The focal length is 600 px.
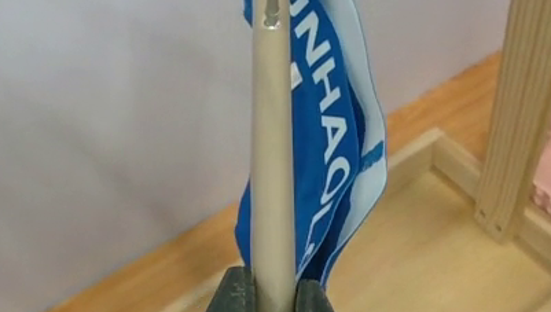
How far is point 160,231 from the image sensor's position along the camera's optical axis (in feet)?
2.250

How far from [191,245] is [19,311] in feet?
0.673

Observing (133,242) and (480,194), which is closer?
(480,194)

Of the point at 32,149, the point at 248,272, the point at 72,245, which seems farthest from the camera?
the point at 72,245

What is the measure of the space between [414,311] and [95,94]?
364 millimetres

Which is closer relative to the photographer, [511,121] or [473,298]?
[511,121]

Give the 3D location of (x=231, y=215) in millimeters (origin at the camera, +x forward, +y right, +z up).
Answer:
(704, -52, -71)

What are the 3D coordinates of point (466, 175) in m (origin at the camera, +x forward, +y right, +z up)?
(0.621, 0.201, -0.021)

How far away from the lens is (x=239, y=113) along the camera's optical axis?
0.636 metres

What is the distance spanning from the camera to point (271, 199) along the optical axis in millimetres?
142

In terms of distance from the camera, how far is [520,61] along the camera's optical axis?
424mm

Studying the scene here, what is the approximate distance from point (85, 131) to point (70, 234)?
13.1cm

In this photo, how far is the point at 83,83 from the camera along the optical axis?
529mm

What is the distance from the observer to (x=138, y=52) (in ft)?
1.765

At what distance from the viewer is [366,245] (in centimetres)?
63.0

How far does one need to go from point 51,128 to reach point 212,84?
0.157 m

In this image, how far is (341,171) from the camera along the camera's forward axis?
6.59 inches

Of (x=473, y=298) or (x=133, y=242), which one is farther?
(x=133, y=242)

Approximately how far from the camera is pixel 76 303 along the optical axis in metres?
0.670

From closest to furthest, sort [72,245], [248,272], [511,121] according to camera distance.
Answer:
[248,272] → [511,121] → [72,245]

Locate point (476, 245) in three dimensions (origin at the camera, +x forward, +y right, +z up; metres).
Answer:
(0.602, 0.207, -0.092)

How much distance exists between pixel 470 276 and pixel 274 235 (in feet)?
1.628

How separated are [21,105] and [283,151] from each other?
42.7 centimetres
